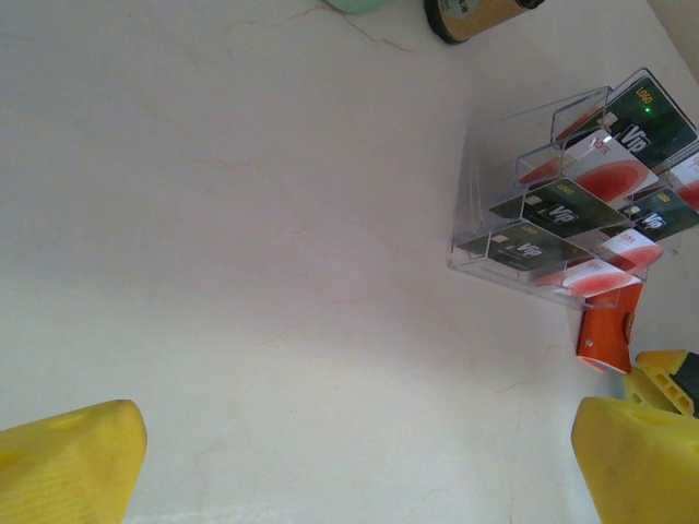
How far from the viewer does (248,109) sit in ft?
0.70

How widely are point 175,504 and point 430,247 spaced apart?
202mm

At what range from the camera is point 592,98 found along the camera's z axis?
0.24 meters

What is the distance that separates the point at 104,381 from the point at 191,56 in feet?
0.49

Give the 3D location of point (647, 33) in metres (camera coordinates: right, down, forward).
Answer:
(0.355, -0.273, 0.509)

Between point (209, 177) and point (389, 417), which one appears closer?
point (209, 177)

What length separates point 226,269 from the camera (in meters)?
0.20

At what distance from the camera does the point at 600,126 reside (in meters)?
0.23

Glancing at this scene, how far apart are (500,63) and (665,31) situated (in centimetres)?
39.0

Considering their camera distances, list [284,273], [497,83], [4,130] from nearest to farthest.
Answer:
[4,130] → [284,273] → [497,83]

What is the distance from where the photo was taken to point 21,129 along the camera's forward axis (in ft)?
0.52

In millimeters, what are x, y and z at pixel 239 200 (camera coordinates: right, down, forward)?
(-54, -30, 209)

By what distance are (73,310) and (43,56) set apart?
9.9 cm

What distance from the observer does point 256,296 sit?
21.4 cm

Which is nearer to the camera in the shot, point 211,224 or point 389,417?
point 211,224

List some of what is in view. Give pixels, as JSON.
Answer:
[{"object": "clear acrylic rack", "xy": [487, 205]}]

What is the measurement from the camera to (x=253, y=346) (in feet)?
0.70

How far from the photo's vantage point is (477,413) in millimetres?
316
